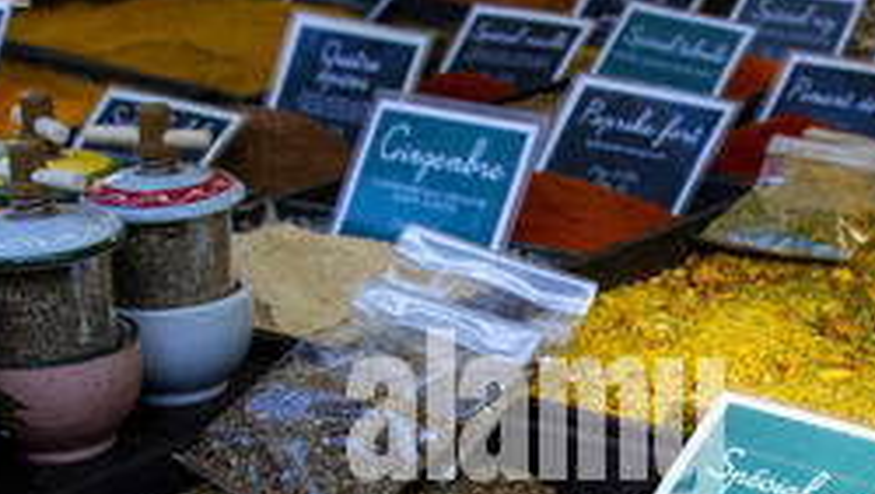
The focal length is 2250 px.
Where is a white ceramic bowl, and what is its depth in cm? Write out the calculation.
Location: (194, 348)
Edge pixels: (145, 387), (250, 303)
Size in pixels = sqrt((250 - 145)^2 + (387 - 303)^2) = 134 px
Physical size ≈ 6.1 cm
Depth = focal length * physical size / size in pixels = 2250 * 6.1 / 134 = 102.4 cm
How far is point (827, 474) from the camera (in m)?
0.912
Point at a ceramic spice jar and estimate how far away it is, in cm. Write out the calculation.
Location: (40, 268)
Edge pixels: (22, 141), (50, 362)
Size in pixels = sqrt((50 - 22)^2 + (362 - 141)^2) = 223 px
Physical size ≈ 9.1 cm
Depth = focal length * physical size / size in pixels = 2250 * 9.1 / 223 = 91.8 cm
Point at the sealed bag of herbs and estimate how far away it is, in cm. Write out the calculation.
Location: (383, 390)
Edge pixels: (229, 492), (558, 275)
Size in pixels = sqrt((558 - 229)^2 + (492 - 275)^2) = 394 px
Physical size ≈ 17.4 cm
Depth = focal length * physical size / size in pixels = 2250 * 17.4 / 394 = 99.4 cm
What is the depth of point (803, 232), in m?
1.227
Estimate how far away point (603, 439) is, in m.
0.983
